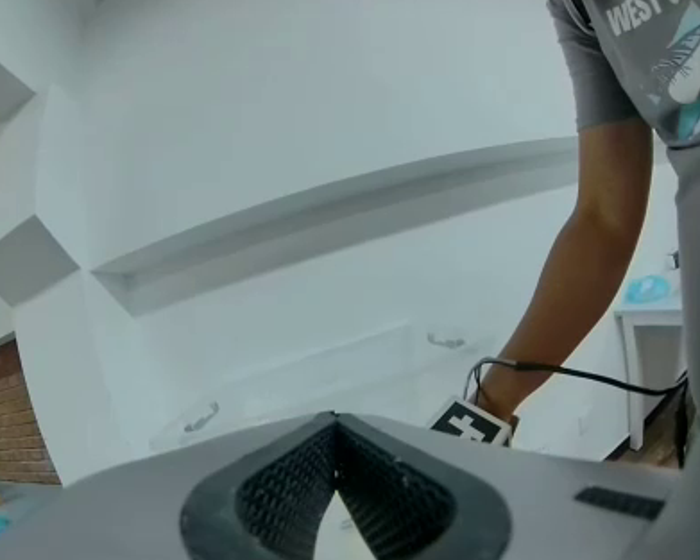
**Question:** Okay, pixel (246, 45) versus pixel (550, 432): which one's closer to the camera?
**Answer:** pixel (246, 45)

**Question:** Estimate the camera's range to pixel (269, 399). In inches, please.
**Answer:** ~29.8 inches

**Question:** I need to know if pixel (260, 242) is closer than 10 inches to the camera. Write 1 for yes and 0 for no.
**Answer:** 0

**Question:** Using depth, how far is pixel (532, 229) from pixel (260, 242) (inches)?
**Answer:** ~37.6 inches

